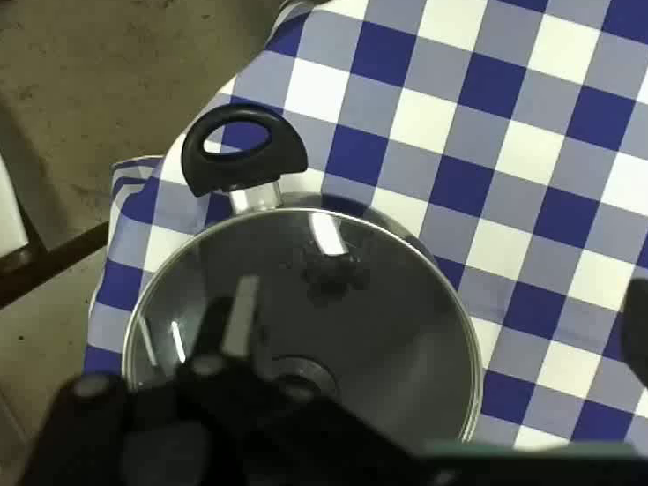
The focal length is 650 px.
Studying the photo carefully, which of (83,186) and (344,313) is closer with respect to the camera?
(344,313)

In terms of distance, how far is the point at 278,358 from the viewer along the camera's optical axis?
18.28 inches

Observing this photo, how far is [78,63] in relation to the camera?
4.424ft

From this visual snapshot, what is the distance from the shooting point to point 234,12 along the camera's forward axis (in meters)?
1.304

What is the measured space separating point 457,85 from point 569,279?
0.184 metres

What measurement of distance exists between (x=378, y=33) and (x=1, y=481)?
147.1 centimetres

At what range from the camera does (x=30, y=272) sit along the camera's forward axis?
3.391ft

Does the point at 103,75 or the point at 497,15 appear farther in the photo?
the point at 103,75

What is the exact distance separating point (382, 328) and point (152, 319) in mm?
173

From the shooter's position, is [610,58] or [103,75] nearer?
[610,58]

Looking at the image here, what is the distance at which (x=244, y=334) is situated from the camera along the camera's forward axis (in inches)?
5.07

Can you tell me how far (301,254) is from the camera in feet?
1.530

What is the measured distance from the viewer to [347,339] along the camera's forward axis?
471 millimetres

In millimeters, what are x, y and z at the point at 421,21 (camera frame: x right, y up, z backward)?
(75, 171, -494)

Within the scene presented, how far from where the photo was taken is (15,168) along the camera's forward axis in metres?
1.413

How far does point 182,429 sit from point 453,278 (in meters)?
0.452

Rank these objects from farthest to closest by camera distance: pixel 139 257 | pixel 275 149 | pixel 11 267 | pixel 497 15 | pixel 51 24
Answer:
pixel 51 24, pixel 11 267, pixel 139 257, pixel 497 15, pixel 275 149

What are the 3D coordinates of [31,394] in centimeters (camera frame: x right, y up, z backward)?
(-72.6, -37.6, -161.5)

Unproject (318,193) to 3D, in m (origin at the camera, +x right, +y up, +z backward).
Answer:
(-0.004, 0.041, -0.534)

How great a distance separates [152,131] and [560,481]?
1.371m

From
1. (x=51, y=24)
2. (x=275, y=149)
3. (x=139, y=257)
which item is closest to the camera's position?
(x=275, y=149)

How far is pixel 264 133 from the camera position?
1.724 ft

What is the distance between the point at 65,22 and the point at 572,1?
3.757 feet
